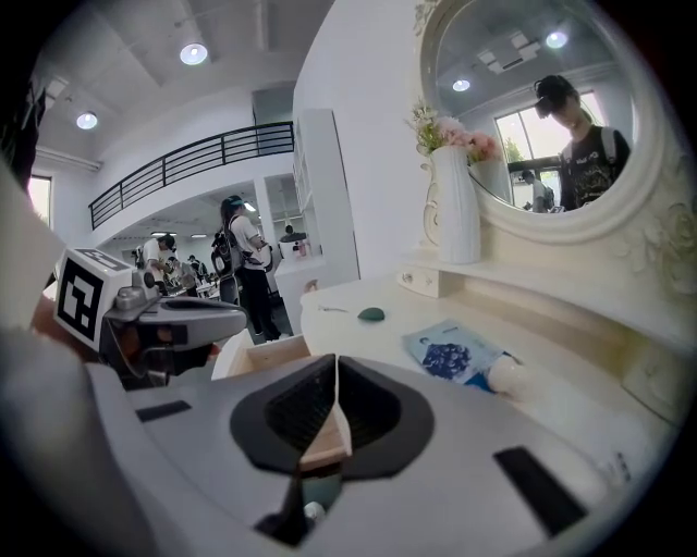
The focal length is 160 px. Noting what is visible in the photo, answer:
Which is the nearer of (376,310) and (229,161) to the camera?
(376,310)

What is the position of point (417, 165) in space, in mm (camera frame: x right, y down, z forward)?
(242, -352, 429)

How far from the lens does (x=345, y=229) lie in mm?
1127

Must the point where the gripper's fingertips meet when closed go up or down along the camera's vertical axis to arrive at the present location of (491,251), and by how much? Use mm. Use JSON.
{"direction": "up", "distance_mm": 111}

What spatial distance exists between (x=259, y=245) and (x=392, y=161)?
1.299m

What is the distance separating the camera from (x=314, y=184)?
100.1 centimetres

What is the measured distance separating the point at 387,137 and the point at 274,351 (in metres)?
0.836

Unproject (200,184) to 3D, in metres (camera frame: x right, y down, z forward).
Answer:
(-2.775, -1.871, 2.417)

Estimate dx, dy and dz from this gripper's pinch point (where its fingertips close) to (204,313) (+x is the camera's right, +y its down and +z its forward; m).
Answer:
(-0.127, -0.018, 0.026)

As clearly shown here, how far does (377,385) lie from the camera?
6.9 cm

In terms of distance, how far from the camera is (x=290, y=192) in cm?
326.4

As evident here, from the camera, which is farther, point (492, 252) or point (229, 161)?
point (229, 161)

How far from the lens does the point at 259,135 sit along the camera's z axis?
2.514 m

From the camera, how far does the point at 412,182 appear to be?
47.9 cm

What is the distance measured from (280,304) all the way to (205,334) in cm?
271.4

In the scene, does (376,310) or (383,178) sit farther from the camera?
(383,178)

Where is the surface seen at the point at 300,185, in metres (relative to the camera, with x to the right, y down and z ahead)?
(-0.408, -0.939, 1.511)

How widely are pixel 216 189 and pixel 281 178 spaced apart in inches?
52.47

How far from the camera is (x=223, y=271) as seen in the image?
1.353 m

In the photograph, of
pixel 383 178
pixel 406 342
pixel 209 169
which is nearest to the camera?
pixel 406 342

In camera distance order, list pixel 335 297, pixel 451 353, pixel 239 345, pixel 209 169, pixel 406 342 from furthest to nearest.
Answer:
pixel 209 169, pixel 335 297, pixel 239 345, pixel 406 342, pixel 451 353

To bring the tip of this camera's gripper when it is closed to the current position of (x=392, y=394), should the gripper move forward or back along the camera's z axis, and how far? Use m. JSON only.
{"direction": "back", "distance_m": 0.046}

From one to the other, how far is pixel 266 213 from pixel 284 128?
1916 mm

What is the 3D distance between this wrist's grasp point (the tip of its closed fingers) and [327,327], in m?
0.238

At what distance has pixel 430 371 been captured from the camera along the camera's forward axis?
178 millimetres

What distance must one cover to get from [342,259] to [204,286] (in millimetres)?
3424

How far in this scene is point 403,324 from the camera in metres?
0.294
